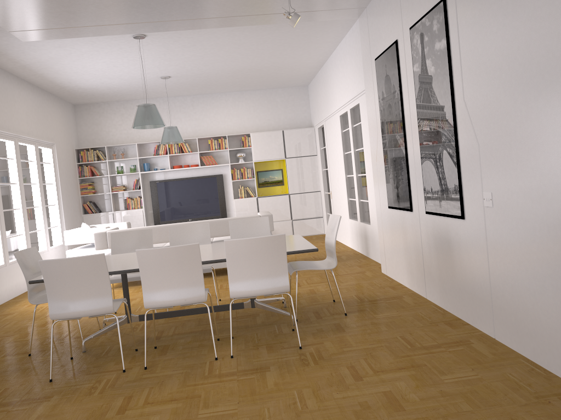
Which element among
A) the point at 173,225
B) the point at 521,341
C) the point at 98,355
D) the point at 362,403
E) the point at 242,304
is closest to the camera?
the point at 362,403

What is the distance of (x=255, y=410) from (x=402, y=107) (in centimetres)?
338

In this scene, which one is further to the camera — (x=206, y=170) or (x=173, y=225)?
(x=206, y=170)

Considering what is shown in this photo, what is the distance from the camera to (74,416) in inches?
119

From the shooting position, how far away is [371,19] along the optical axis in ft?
18.9

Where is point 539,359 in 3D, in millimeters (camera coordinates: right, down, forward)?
(1647, 1018, 3091)

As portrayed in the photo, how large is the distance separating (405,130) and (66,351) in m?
3.88

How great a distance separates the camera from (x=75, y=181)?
10.5 meters

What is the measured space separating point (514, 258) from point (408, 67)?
227 cm

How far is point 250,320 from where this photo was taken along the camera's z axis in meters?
4.75

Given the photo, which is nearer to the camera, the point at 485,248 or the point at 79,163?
the point at 485,248

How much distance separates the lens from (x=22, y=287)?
24.6 ft

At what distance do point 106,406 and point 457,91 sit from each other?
3399 mm

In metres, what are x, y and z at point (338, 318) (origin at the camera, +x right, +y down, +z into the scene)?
(0.54, 1.11, 4.53)

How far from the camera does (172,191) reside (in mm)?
11086

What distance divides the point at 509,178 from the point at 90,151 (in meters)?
9.50

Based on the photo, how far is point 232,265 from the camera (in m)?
3.76

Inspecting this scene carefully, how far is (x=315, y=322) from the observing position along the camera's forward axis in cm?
448

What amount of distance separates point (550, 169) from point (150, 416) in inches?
109

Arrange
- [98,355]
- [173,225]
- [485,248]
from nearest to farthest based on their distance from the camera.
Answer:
[485,248], [98,355], [173,225]

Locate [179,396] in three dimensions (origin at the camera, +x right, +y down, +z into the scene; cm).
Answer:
(-66, 128, 317)

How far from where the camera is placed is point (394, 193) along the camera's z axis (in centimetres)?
551

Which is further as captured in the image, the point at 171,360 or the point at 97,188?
the point at 97,188
